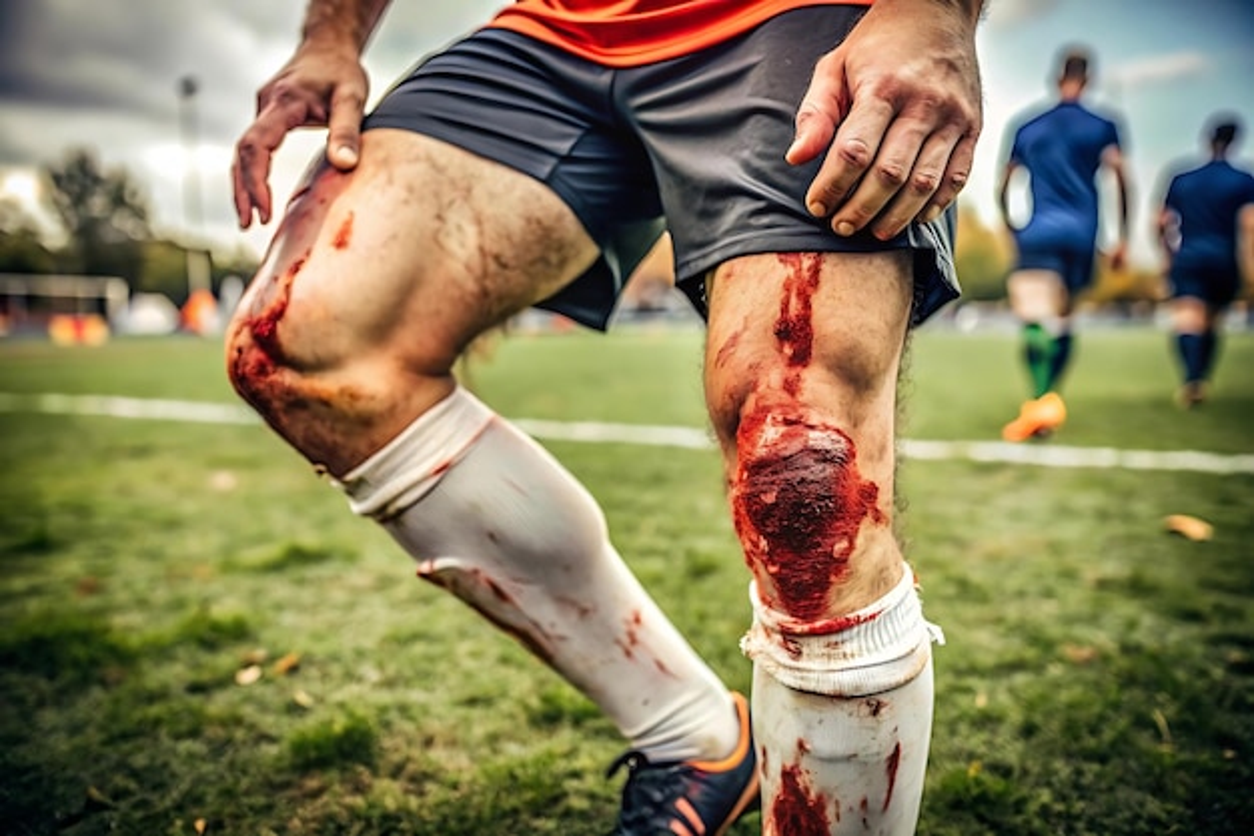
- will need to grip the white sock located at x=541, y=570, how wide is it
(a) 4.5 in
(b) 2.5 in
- (a)
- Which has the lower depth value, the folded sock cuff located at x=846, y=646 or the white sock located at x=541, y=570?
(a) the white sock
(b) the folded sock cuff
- (b)
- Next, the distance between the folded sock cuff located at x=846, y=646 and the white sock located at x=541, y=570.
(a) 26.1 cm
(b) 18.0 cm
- (a)
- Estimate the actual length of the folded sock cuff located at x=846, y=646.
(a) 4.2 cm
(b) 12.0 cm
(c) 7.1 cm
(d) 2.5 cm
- (b)
